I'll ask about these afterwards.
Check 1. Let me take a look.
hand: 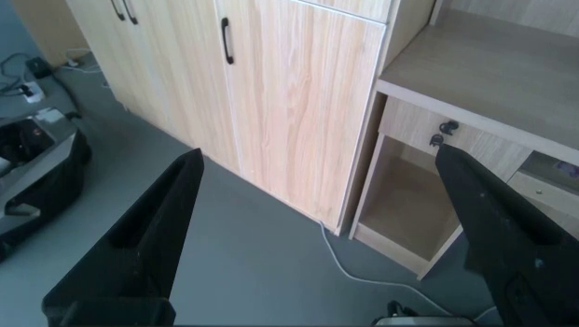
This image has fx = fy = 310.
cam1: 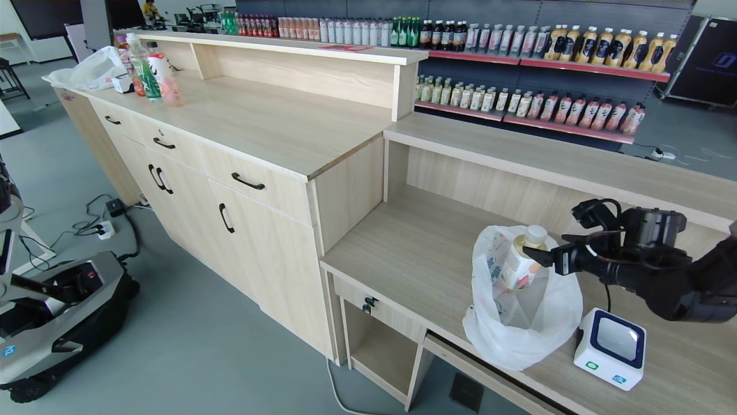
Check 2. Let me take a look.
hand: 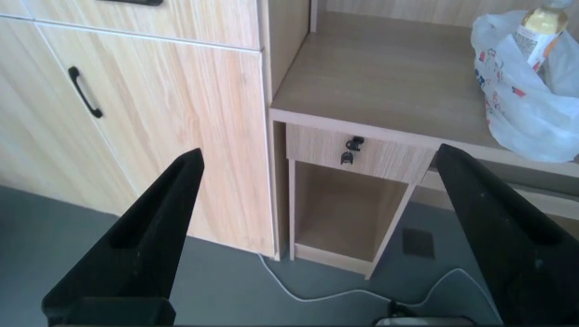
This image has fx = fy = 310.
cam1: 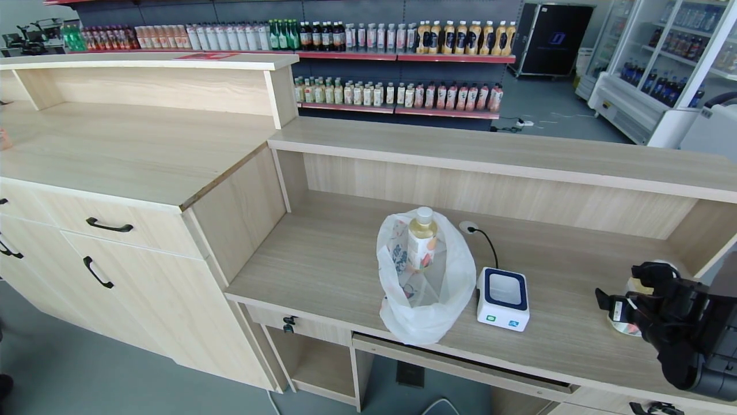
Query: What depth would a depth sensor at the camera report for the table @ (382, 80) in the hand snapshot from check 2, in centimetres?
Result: 61.3 centimeters
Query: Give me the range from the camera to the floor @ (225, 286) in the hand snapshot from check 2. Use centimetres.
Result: 98.0 centimeters
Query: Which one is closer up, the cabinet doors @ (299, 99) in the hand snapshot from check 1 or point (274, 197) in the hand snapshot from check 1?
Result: the cabinet doors @ (299, 99) in the hand snapshot from check 1
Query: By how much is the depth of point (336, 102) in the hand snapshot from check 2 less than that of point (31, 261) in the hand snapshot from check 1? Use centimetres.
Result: 45.8 centimeters
